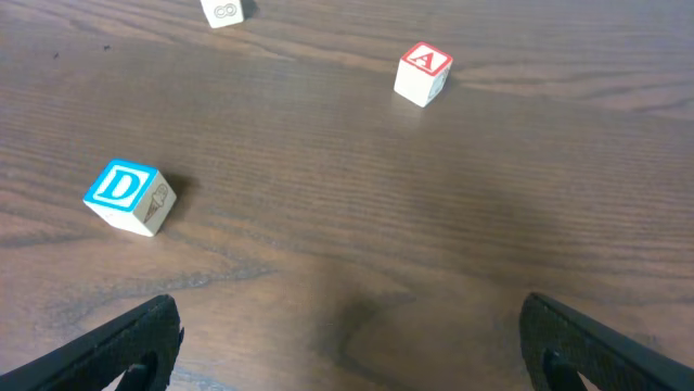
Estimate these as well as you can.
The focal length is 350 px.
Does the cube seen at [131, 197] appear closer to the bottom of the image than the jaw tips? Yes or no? no
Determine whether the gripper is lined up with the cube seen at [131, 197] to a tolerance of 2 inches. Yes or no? no
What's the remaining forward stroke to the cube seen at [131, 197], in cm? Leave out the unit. 9.9
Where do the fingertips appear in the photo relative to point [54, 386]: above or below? above
